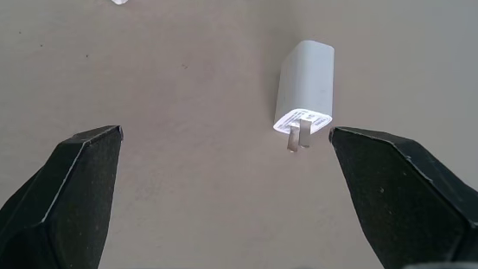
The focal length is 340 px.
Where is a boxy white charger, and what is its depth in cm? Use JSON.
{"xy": [304, 99], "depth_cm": 19.9}
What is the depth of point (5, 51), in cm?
20.8
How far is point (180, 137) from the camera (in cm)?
21.2
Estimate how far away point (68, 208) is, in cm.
6.5
